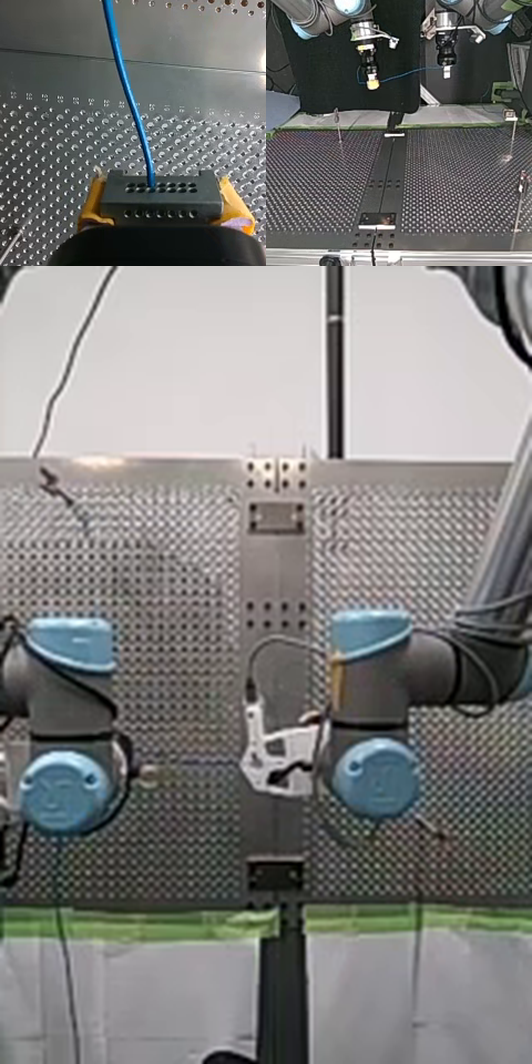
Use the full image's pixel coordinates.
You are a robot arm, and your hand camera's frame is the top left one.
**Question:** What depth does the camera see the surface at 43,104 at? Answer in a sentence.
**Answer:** The distance between the lens and the surface at 43,104 is 44.7 centimetres.

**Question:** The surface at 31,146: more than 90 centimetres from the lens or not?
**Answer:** No

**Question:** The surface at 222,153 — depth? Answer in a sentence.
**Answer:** The estimated depth of the surface at 222,153 from the camera is 45.2 centimetres.

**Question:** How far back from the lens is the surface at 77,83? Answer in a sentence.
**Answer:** The surface at 77,83 sits 43.6 centimetres from the camera.

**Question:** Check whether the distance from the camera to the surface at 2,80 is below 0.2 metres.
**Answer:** No

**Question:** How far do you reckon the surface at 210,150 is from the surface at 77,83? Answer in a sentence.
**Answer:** The straight-line distance between the surface at 210,150 and the surface at 77,83 is 19.8 centimetres.

